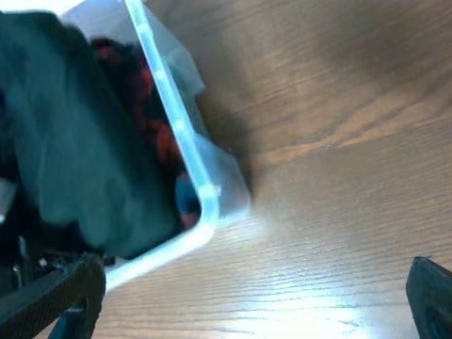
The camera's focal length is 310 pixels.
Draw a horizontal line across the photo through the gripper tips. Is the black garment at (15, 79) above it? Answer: yes
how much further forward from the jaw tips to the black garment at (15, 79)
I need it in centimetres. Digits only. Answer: 19.7
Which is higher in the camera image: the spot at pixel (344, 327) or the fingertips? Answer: the fingertips
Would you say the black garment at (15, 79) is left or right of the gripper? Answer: left
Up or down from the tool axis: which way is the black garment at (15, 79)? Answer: up
